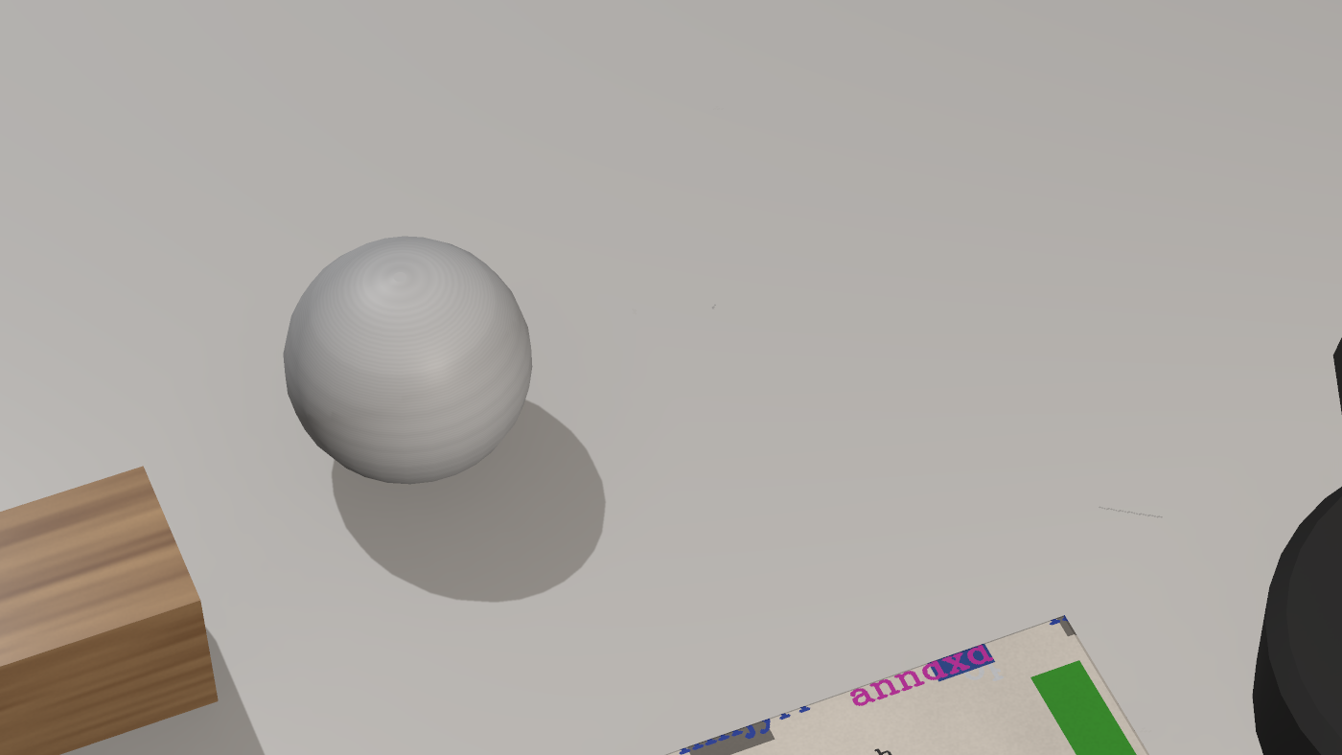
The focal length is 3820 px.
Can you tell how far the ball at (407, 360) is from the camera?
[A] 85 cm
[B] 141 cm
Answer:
[A] 85 cm
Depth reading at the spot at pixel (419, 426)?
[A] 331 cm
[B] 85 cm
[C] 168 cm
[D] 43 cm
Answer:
[B] 85 cm
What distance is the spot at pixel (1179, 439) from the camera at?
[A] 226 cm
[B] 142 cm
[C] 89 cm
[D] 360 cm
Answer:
[C] 89 cm
